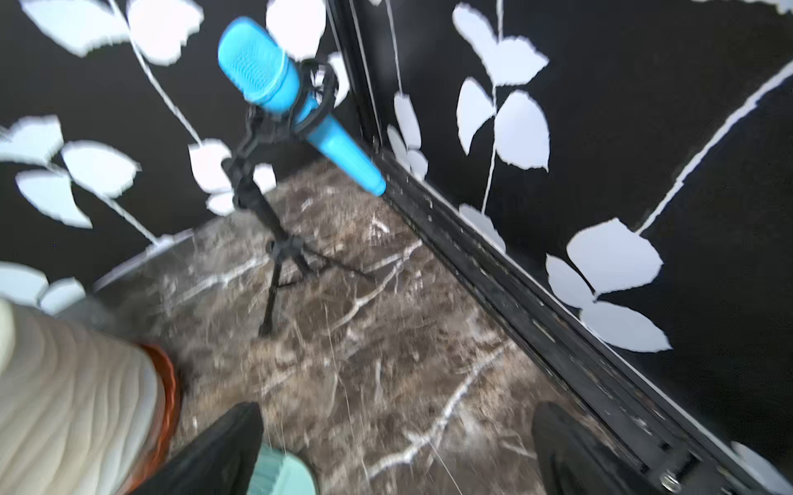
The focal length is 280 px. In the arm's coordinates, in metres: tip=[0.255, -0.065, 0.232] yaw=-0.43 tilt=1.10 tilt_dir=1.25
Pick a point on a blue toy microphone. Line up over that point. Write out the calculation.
Blue toy microphone: pixel (254, 62)
Spot straight below the gripper: (440, 450)
Offset right in the picture: about -0.106 m
Offset up in the picture: about 0.226 m
Picture right, in the arm's axes = (cos(yaw), sin(yaw)) = (cos(-0.43), sin(-0.43)) = (0.909, -0.417)
Picture up, in the arm's axes = (-sin(yaw), cos(yaw)) = (0.417, 0.909)
Move = offset right * picture right + offset up * picture up = -0.106 * (0.909, -0.417) + 0.226 * (0.417, 0.909) = (-0.002, 0.250) m
Target = tip + move = (0.255, -0.065) + (-0.002, 0.250) = (0.253, 0.185) m
Length of the move = sqrt((-0.002)^2 + 0.250^2) = 0.250 m
Lined up to begin with (within 0.02 m)? 0.250 >= 0.02, so no
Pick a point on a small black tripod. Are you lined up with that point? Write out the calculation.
Small black tripod: pixel (271, 128)
Spot straight below the gripper: (440, 450)
Offset right in the picture: about -0.118 m
Offset up in the picture: about 0.220 m
Picture right, in the arm's axes = (cos(yaw), sin(yaw)) = (cos(-0.43), sin(-0.43)) = (0.909, -0.417)
Picture up, in the arm's axes = (-sin(yaw), cos(yaw)) = (0.417, 0.909)
Move = offset right * picture right + offset up * picture up = -0.118 * (0.909, -0.417) + 0.220 * (0.417, 0.909) = (-0.016, 0.249) m
Target = tip + move = (0.255, -0.065) + (-0.016, 0.249) = (0.239, 0.184) m
Length of the move = sqrt((-0.016)^2 + 0.249^2) = 0.250 m
Lined up (within 0.02 m)? 0.250 >= 0.02, so no
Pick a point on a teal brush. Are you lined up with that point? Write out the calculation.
Teal brush: pixel (282, 475)
Spot straight below the gripper: (440, 450)
Offset right in the picture: about -0.164 m
Offset up in the picture: about -0.020 m
Picture right, in the arm's axes = (cos(yaw), sin(yaw)) = (cos(-0.43), sin(-0.43)) = (0.909, -0.417)
Picture up, in the arm's axes = (-sin(yaw), cos(yaw)) = (0.417, 0.909)
Move = offset right * picture right + offset up * picture up = -0.164 * (0.909, -0.417) + (-0.020) * (0.417, 0.909) = (-0.157, 0.050) m
Target = tip + move = (0.255, -0.065) + (-0.157, 0.050) = (0.098, -0.015) m
Length of the move = sqrt((-0.157)^2 + 0.050^2) = 0.165 m
Lined up (within 0.02 m)? 0.165 >= 0.02, so no
